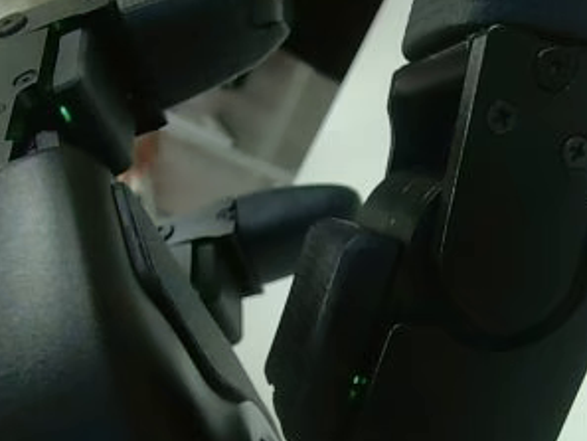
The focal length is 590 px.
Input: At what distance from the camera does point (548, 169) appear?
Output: 73 mm.
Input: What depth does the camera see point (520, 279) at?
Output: 73 mm.
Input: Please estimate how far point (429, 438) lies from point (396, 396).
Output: 8 mm.
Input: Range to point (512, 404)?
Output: 75 mm.
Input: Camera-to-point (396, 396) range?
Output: 73 mm.
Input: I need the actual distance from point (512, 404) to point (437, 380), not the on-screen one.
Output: 11 mm.
